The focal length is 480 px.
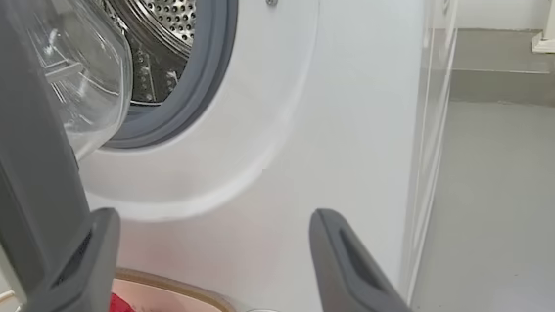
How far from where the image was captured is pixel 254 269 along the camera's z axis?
1.591 ft

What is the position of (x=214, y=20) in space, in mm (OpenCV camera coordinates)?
(-50, -106, 376)

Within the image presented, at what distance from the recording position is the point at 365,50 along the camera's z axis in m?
0.334

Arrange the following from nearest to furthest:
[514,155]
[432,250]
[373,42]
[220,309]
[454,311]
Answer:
[373,42] < [220,309] < [454,311] < [432,250] < [514,155]

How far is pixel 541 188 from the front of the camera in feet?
2.985

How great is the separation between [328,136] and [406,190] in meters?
0.071

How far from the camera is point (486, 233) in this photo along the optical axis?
2.671 ft

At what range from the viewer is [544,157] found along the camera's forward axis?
0.987 metres

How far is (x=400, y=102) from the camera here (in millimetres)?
346

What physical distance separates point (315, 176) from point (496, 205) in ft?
1.910

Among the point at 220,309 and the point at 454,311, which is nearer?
the point at 220,309

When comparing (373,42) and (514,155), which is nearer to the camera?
(373,42)

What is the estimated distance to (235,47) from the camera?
38.7 centimetres

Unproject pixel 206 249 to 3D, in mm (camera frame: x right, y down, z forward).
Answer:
(-76, 99, 495)

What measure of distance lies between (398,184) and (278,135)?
0.100 metres

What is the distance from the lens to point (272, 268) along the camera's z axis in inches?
18.78

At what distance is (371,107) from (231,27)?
0.406ft

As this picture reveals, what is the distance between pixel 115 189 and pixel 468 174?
26.74 inches

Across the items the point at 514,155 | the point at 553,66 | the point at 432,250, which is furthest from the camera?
the point at 553,66

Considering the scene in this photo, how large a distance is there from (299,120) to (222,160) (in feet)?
0.333

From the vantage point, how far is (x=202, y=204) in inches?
18.50

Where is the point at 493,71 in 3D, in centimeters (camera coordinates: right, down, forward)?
(46.6, -18.3, 115.0)

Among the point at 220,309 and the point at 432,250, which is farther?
the point at 432,250
